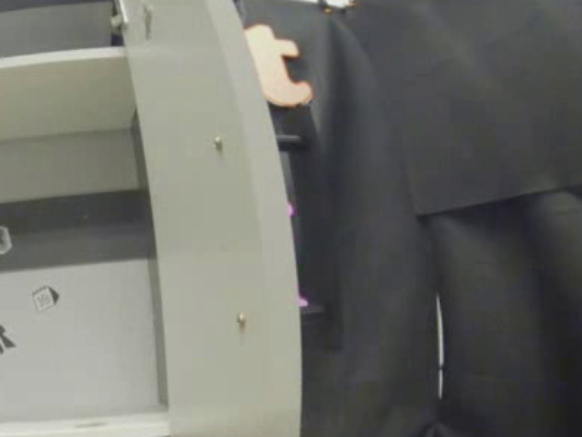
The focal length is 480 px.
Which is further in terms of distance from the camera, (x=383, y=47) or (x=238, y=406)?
(x=383, y=47)

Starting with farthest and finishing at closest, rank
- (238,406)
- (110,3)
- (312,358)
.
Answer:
(312,358) → (110,3) → (238,406)

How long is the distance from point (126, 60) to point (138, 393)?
57.2cm

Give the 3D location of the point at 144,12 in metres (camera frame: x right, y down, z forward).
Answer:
(-0.099, -0.210, 0.386)

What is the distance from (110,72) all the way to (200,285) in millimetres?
377

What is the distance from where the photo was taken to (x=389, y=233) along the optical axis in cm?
115.1

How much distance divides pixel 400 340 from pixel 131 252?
2.281ft

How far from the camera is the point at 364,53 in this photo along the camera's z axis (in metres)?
1.266

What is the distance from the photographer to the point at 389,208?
116.4 cm

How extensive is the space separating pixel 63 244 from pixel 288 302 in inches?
23.89

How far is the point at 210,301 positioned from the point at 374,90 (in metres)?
1.077

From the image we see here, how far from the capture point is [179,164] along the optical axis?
35.0 cm

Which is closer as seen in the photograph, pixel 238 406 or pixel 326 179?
pixel 238 406

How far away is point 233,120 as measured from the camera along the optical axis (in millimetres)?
230

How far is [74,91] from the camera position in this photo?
0.576 m

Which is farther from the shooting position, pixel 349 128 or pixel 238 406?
pixel 349 128

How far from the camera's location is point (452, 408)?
1130 mm

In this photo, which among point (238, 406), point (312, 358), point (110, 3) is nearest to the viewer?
point (238, 406)

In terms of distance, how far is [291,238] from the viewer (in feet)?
0.708

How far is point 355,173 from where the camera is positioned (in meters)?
1.144

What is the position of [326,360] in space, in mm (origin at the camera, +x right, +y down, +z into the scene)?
(87, 325, 1009)

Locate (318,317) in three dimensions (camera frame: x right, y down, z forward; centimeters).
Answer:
(6.2, 22.4, 101.2)

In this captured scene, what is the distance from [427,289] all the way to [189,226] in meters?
0.953
